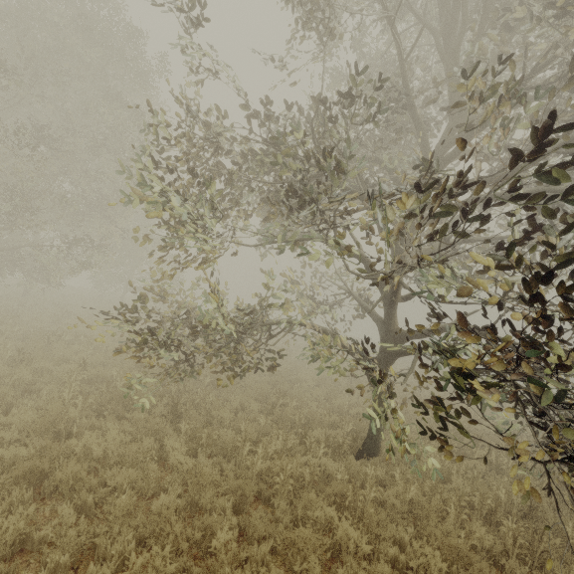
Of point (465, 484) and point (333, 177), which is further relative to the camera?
point (465, 484)

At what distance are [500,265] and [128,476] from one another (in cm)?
629

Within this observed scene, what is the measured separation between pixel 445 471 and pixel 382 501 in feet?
7.16

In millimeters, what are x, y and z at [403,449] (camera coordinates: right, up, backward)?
(1478, -2064, -3956)

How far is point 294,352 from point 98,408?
14004 millimetres

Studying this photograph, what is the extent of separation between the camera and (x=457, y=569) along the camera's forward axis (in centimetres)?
476

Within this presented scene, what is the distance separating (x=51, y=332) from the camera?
11.8 m

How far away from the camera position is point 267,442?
6.84 meters

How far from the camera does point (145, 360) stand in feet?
19.2

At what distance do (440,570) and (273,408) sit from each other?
5345 millimetres

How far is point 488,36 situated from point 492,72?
3946mm

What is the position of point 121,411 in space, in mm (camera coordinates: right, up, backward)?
(-3959, -2997, -7549)

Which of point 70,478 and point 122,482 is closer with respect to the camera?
point 70,478

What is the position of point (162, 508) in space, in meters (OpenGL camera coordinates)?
(-1.90, -3.39, -4.74)

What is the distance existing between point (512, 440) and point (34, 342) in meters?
13.5

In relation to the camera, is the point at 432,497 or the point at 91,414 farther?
the point at 91,414

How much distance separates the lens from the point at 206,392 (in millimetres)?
8881

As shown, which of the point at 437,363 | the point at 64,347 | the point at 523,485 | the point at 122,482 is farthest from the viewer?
the point at 64,347

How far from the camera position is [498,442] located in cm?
1126

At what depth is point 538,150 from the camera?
2694 mm

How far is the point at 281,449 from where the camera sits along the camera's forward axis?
717cm

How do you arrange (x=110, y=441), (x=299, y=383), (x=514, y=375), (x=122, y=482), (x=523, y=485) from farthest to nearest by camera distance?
1. (x=299, y=383)
2. (x=110, y=441)
3. (x=122, y=482)
4. (x=514, y=375)
5. (x=523, y=485)

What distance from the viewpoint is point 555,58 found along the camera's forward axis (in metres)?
6.09
